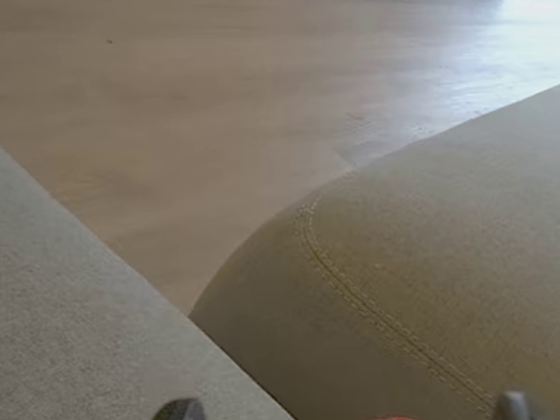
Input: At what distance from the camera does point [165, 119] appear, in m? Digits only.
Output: 1.091
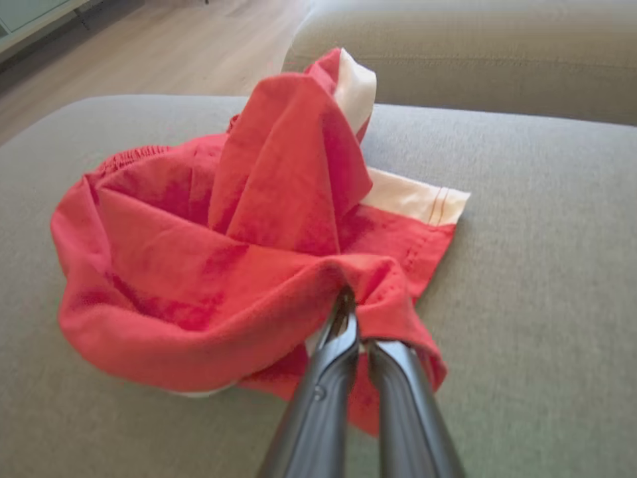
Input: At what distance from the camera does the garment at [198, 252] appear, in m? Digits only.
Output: 0.168
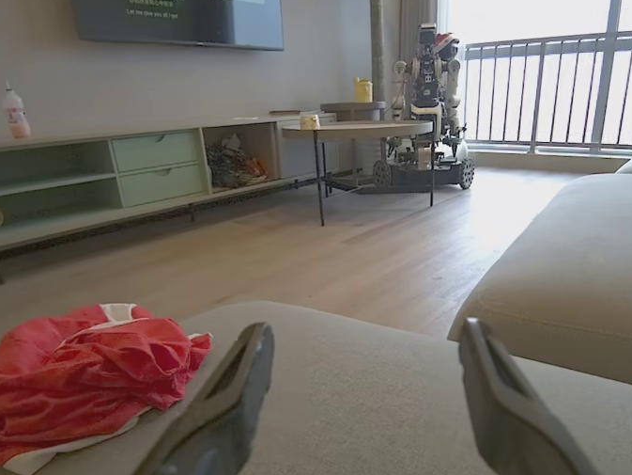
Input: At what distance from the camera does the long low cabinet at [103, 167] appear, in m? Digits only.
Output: 1.984
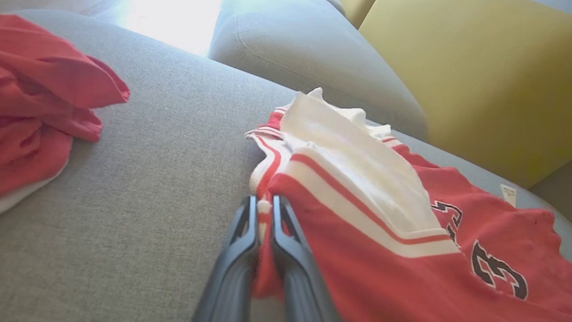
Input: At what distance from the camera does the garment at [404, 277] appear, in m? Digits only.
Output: 0.141
